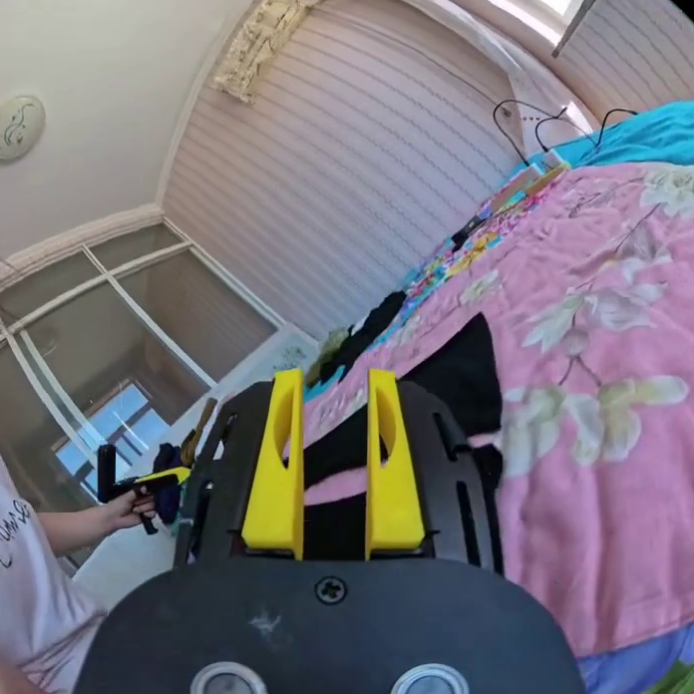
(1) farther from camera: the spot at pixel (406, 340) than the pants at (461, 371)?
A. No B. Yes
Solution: B. Yes
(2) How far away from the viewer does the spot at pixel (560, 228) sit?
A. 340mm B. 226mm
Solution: A. 340mm
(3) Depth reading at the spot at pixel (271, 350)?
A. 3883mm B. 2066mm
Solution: B. 2066mm
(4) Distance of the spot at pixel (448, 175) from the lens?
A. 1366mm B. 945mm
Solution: A. 1366mm
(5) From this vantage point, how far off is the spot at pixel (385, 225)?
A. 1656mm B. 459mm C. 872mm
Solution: A. 1656mm
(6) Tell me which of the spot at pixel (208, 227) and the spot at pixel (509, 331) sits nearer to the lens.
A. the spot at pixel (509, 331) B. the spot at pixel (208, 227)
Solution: A. the spot at pixel (509, 331)
